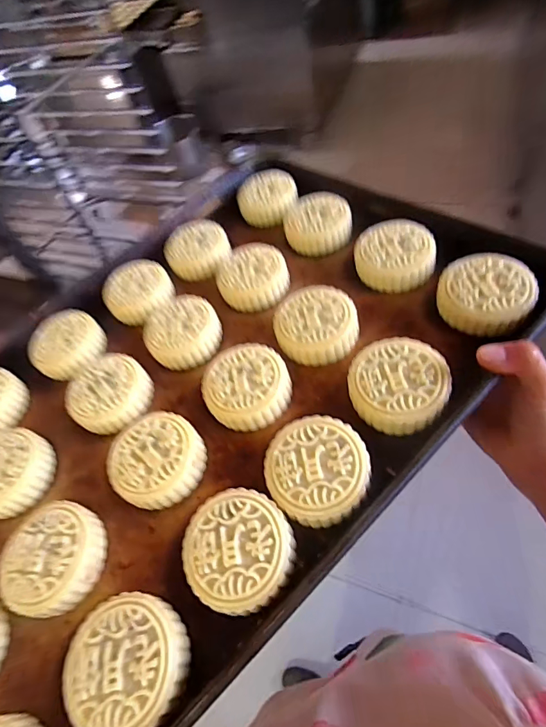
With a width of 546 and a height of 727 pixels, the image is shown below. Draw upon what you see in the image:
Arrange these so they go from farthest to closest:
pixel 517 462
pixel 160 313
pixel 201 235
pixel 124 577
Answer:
pixel 201 235, pixel 160 313, pixel 517 462, pixel 124 577

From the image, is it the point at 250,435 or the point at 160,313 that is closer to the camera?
the point at 250,435

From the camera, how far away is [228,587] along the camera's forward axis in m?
0.25

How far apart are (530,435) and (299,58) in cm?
259.0

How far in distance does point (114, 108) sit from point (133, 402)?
265.3cm

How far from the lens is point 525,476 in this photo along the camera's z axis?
33.1 cm

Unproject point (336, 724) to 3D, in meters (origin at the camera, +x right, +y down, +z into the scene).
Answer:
(0.041, 0.235, 0.277)

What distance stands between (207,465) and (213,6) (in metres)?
2.79

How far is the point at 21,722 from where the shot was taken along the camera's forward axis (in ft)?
0.81

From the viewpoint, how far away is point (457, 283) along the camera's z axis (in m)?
0.34

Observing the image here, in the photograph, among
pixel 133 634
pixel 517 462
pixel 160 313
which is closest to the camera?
pixel 133 634

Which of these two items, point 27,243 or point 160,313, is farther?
point 27,243

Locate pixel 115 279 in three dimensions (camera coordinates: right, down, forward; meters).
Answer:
(-0.174, -0.092, 0.449)

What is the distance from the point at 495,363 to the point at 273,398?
6.26 inches

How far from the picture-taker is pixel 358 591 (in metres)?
1.29

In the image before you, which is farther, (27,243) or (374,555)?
(27,243)

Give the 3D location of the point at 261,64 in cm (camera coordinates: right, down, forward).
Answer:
(-7.0, -175.8, 238.9)

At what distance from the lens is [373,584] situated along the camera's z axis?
129.1cm

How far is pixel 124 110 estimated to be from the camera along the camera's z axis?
7.755 feet

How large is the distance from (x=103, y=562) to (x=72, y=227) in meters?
2.42

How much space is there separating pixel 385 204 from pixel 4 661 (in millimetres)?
505

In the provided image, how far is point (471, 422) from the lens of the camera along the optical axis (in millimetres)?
355

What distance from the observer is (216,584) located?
25.4cm
